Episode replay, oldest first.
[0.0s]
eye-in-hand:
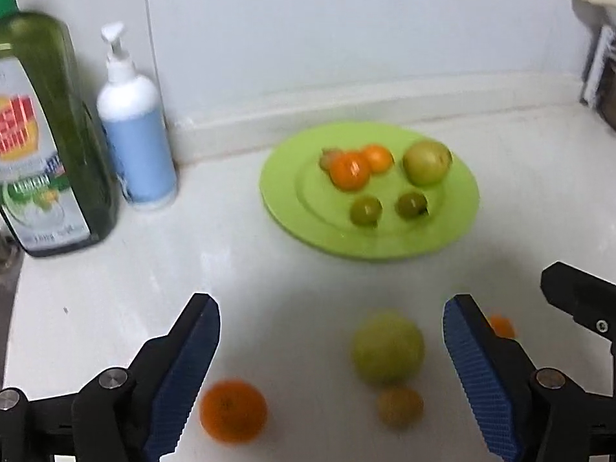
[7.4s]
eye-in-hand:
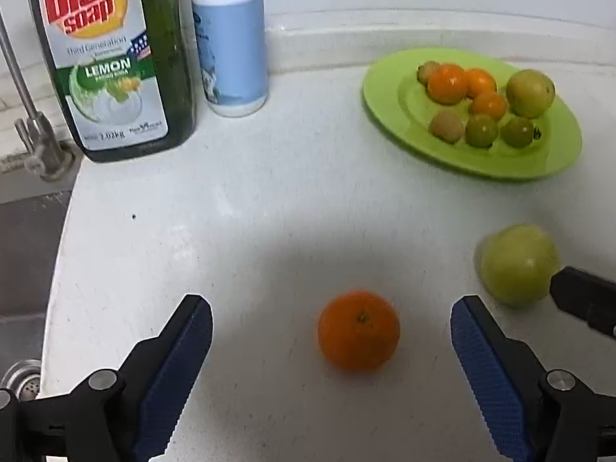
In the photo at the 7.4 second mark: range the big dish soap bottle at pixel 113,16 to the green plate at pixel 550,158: 35.9 cm
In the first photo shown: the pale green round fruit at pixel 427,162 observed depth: 38.7 cm
